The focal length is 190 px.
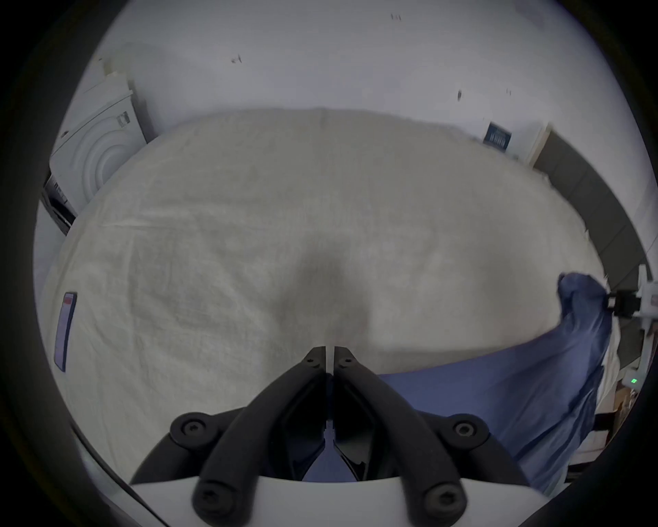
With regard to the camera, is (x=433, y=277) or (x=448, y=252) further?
(x=448, y=252)

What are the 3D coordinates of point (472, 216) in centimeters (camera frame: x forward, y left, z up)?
(26.9, -24.6, 8.2)

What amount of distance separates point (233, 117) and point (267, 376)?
2.734 ft

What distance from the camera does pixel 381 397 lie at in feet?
0.201

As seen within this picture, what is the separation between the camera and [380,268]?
20.6 centimetres

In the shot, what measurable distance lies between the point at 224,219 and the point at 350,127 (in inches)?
16.86

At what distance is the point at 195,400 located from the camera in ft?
0.402

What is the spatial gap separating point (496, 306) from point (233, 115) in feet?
3.130

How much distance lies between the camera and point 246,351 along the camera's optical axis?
155mm

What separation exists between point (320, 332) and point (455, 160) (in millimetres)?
526

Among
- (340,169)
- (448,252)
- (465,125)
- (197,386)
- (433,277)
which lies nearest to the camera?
(197,386)

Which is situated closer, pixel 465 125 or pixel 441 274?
pixel 441 274

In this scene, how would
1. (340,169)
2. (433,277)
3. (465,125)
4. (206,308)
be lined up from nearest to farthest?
(206,308) < (433,277) < (340,169) < (465,125)

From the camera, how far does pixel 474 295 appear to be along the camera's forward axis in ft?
0.636

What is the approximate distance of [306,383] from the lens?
74mm

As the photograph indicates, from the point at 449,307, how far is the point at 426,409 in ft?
0.360

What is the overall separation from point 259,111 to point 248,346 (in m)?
0.821

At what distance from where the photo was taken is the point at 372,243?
0.223 meters

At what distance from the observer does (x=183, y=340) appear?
152mm

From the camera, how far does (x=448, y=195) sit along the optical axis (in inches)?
11.51

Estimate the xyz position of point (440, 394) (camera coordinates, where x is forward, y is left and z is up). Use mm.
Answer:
(137, -104, -123)

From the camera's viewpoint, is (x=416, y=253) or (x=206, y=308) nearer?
(x=206, y=308)

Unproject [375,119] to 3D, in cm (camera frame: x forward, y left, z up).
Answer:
(51.9, -15.3, 48.0)
